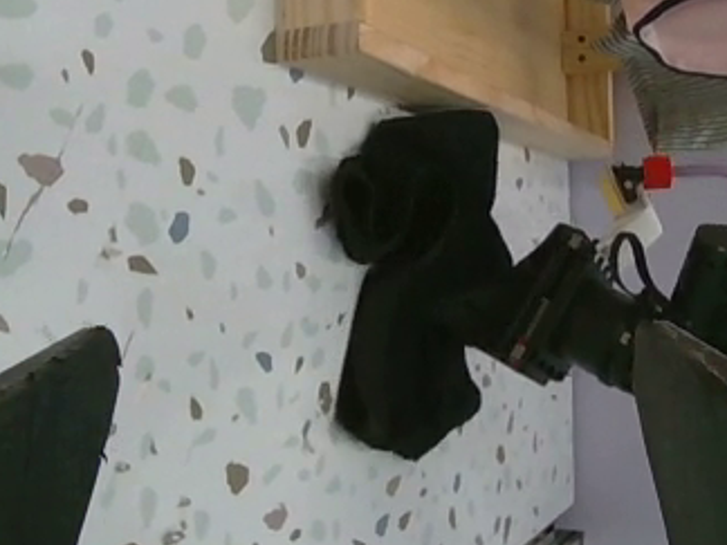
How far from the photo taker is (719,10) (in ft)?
2.07

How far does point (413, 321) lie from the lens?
1.871ft

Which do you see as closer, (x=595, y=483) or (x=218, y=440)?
(x=218, y=440)

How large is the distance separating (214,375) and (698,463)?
334mm

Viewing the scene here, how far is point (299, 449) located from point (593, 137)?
50.9 cm

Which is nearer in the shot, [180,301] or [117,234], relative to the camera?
[117,234]

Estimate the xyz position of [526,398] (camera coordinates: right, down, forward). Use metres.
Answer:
(0.154, 0.117, 0.830)

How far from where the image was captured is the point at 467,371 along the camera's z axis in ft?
2.16

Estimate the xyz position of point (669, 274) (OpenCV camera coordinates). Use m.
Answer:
(0.330, 0.003, 0.925)

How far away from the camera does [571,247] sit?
21.78 inches

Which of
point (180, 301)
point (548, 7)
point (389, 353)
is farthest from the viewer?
point (548, 7)

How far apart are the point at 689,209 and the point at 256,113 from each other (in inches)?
24.13

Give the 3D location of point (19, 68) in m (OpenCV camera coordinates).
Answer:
(-0.127, -0.076, 0.326)

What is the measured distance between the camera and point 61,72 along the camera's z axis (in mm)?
344

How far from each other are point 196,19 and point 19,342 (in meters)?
0.17

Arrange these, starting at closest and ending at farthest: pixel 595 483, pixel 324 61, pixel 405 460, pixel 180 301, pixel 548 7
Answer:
pixel 180 301, pixel 324 61, pixel 405 460, pixel 548 7, pixel 595 483

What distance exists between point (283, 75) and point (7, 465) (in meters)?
0.39

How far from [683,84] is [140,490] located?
61.0 centimetres

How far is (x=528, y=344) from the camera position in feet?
1.80

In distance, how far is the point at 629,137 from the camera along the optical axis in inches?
37.16

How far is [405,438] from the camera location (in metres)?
0.57

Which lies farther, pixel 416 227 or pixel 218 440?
pixel 416 227

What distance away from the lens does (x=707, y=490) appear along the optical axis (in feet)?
0.37
